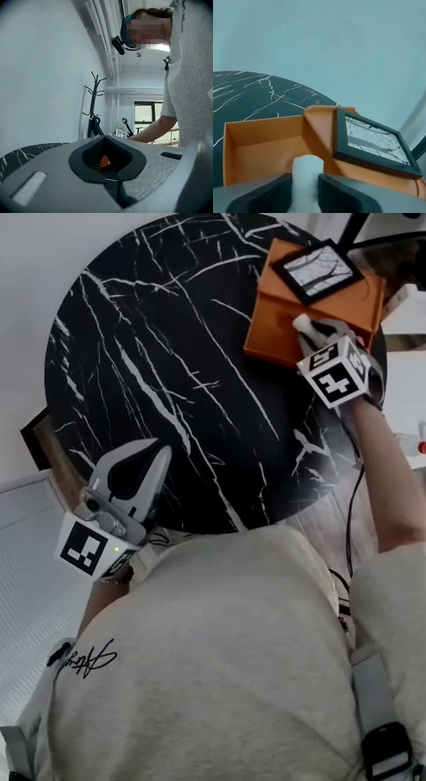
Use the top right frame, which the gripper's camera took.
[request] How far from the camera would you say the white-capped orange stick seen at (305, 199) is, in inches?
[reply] 3.3 inches
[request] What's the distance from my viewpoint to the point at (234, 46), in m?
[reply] 0.542 meters
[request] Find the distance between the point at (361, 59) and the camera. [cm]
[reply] 47.5 centimeters
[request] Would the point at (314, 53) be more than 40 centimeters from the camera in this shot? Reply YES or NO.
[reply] YES
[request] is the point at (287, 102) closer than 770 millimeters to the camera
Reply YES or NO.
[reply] YES
